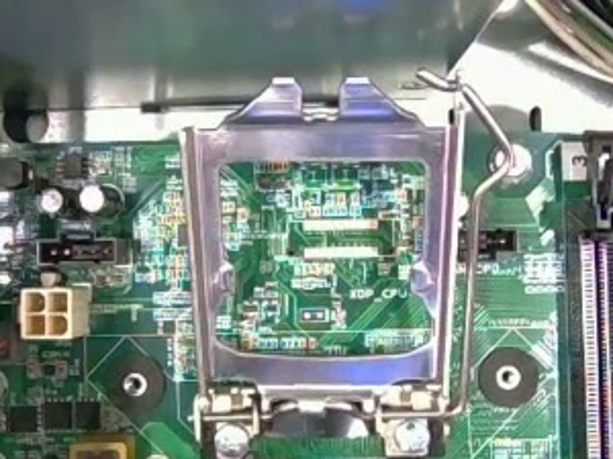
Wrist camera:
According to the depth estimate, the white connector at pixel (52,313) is 15cm from the camera.
